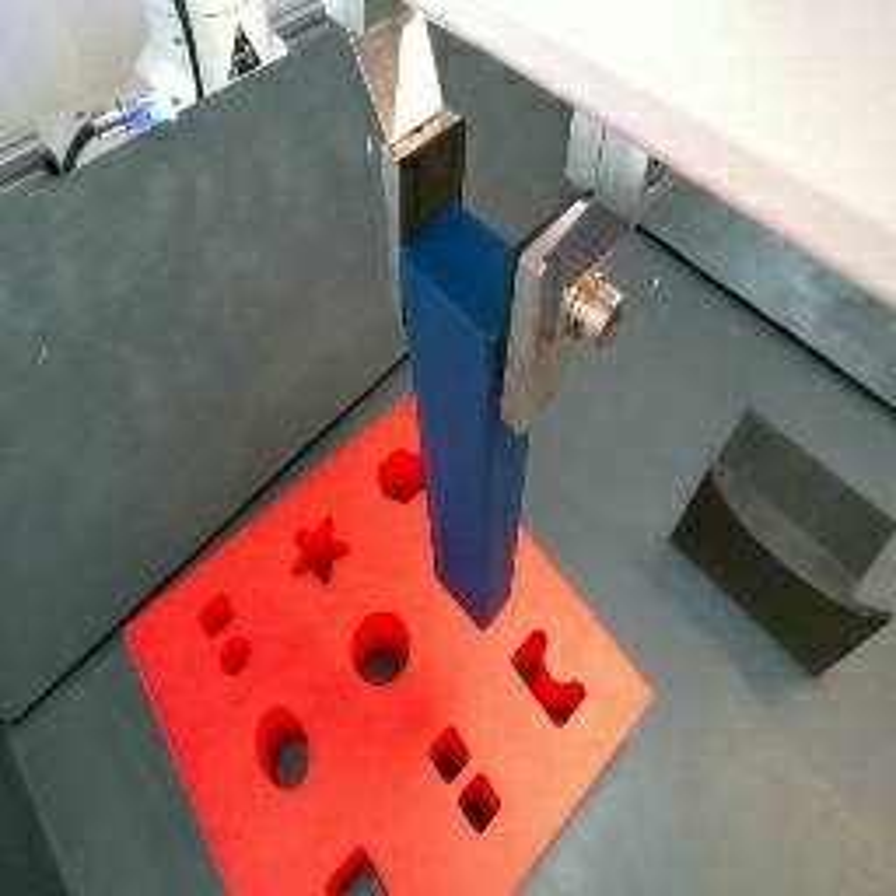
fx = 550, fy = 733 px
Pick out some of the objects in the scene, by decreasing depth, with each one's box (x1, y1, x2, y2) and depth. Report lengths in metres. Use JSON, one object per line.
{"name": "black curved block", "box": [672, 413, 896, 676], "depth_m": 0.421}
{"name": "red board with holes", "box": [130, 402, 651, 896], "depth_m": 0.310}

